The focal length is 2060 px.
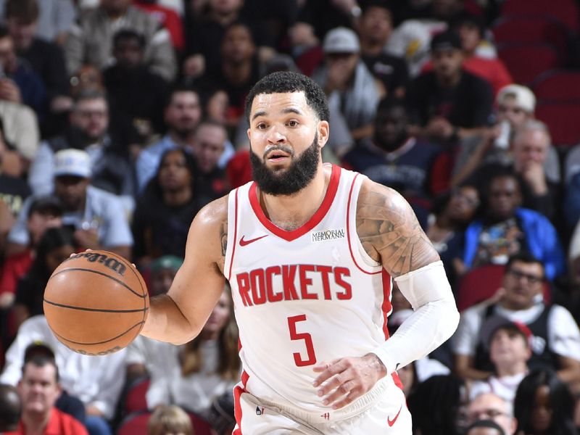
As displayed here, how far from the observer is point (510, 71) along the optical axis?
80.5 ft

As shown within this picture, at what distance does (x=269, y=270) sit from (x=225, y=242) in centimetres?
36

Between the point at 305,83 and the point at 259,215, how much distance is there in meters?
0.59

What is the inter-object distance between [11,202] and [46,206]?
1.45 meters

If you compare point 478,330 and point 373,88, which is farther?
point 373,88

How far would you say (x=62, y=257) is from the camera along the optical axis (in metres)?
15.9

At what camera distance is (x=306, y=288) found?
8258mm

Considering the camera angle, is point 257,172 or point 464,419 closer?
point 257,172

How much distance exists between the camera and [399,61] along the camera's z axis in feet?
73.2

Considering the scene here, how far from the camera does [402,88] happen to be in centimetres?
2172

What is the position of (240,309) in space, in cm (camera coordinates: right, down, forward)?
(-21, 38, 859)

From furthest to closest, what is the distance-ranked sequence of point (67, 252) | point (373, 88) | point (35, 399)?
point (373, 88), point (67, 252), point (35, 399)

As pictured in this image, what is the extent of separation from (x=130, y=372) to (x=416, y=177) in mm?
4354

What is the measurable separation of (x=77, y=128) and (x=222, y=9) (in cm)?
444

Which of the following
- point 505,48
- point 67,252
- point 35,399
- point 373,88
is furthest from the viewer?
point 505,48

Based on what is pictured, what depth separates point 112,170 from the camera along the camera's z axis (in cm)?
1923

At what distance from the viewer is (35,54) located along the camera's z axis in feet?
70.2

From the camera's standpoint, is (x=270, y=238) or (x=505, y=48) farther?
(x=505, y=48)

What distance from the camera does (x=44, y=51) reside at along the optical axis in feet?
70.2

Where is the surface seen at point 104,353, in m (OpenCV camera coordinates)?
(-0.76, 0.56, 8.45)

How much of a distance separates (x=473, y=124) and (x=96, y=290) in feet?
42.3

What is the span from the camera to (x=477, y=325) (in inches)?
625

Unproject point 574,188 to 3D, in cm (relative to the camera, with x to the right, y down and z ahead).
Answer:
(258, -26, 1866)
